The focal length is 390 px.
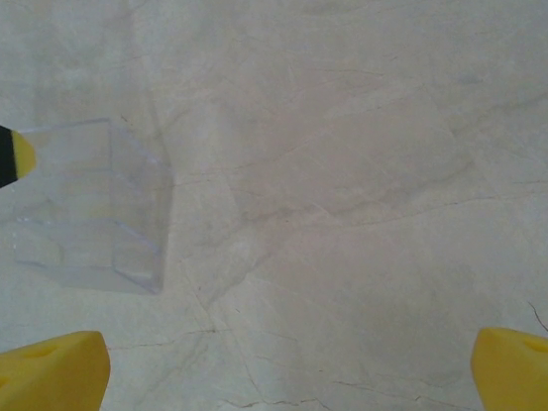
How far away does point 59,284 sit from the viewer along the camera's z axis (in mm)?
340

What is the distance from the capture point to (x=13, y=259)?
1.210ft

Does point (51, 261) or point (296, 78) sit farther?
point (51, 261)

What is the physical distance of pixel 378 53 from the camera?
0.860 feet

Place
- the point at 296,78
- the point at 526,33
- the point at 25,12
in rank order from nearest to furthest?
the point at 526,33
the point at 296,78
the point at 25,12

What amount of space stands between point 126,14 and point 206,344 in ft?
1.01

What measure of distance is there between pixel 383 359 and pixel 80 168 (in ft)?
0.98

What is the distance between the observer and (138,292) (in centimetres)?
30.6

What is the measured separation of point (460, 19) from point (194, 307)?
265 millimetres

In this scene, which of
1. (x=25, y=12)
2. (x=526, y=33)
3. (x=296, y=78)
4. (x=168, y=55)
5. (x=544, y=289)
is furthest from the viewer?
(x=25, y=12)

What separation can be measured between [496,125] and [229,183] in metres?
0.18

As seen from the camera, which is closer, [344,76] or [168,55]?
[344,76]

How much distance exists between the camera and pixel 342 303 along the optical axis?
243 millimetres

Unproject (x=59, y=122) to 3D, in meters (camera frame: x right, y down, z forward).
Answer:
(-0.207, -0.081, 0.378)

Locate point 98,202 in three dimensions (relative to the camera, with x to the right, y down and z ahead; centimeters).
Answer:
(-15.2, -0.3, 33.9)

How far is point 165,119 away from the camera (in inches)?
12.83

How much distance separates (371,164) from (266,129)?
0.272 feet

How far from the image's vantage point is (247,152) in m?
0.29

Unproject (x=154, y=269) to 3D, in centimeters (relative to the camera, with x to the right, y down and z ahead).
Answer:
(-9.3, 5.0, 30.4)

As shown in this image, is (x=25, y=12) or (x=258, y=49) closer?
(x=258, y=49)

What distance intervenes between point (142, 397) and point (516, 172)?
0.29 m

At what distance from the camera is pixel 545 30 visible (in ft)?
0.73

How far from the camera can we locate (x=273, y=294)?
262mm
